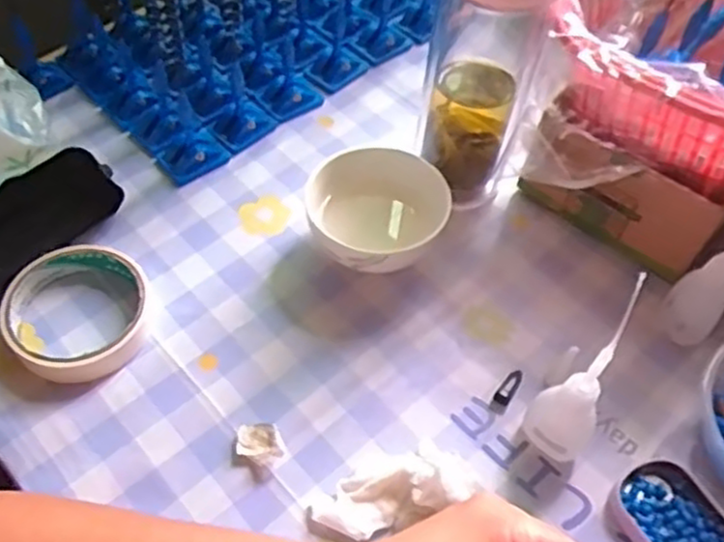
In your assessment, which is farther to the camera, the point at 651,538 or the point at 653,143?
the point at 653,143

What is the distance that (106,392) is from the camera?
0.409 m

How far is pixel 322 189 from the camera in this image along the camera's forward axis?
470 millimetres

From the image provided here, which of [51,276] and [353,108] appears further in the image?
[353,108]

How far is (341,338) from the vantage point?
444mm

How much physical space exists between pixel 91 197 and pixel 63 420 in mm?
151

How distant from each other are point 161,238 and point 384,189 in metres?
0.153

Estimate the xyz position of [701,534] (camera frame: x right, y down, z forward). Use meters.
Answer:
(0.175, 0.136, 0.384)

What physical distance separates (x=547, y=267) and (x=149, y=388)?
0.268 meters

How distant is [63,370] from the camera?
40.3 cm

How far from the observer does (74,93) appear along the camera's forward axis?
0.561 meters

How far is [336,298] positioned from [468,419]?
11.0 centimetres

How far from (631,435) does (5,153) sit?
41.1cm

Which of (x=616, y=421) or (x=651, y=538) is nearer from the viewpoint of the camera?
(x=651, y=538)

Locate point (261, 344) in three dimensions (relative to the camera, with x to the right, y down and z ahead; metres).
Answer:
(-0.061, 0.045, 0.437)

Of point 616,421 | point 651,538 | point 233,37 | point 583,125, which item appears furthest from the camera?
point 233,37

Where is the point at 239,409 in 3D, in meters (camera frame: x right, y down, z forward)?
(-0.071, 0.080, 0.412)

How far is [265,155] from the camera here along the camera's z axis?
533 mm

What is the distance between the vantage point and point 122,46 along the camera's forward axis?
0.555 m

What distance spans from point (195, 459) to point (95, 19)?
352 millimetres

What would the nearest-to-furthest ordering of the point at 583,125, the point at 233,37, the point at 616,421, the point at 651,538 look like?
the point at 651,538, the point at 616,421, the point at 583,125, the point at 233,37

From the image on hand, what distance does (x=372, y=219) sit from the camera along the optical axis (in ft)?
1.601

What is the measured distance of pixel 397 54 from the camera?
1.999 feet
